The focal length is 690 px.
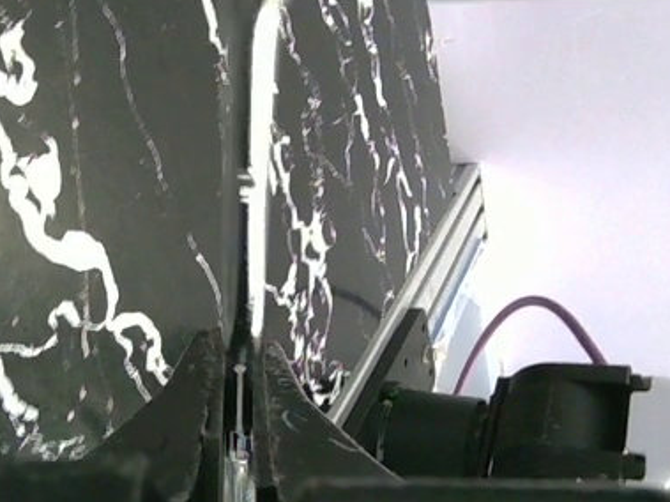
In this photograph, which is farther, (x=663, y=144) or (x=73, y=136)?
(x=663, y=144)

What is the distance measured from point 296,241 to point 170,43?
0.413 ft

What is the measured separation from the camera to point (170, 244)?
261 millimetres

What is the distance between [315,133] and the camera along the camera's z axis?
371 millimetres

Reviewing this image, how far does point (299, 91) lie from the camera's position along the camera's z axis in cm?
35.4

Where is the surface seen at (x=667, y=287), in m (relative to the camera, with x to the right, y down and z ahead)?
(0.307, 0.034, 0.678)

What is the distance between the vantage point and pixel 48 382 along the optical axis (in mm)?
207

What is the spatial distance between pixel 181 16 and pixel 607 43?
42.2 cm

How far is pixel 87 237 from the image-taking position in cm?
22.2

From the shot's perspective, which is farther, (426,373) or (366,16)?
(426,373)

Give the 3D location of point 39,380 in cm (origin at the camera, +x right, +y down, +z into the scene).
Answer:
(-9.1, 4.0, 20.4)

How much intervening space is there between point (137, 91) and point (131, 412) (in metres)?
0.116

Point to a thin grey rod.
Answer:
[257, 158]

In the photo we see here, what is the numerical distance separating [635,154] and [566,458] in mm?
354

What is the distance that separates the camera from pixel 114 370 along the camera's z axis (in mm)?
233

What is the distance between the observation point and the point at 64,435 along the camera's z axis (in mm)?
213

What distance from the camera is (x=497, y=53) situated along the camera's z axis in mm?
607

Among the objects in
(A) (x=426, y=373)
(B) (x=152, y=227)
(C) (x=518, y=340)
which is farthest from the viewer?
(C) (x=518, y=340)
